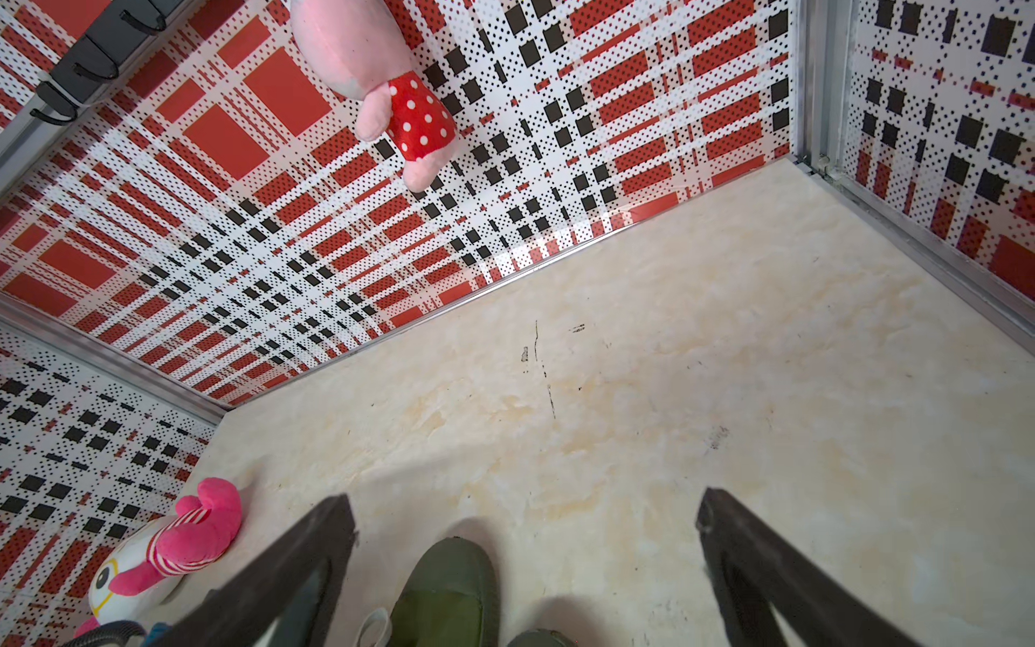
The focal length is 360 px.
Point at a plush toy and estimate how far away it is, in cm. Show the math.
Position in the image: (178, 544)
Edges: (134, 533), (175, 586)
Apparent size = sqrt((175 - 134)^2 + (586 - 533)^2) = 67 px
Real size: about 9.0 cm
Depth = focal length * real size / apparent size = 360 * 9.0 / 67 = 48.4 cm
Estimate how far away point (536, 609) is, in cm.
29.7
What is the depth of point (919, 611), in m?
0.21
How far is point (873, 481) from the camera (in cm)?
24.8
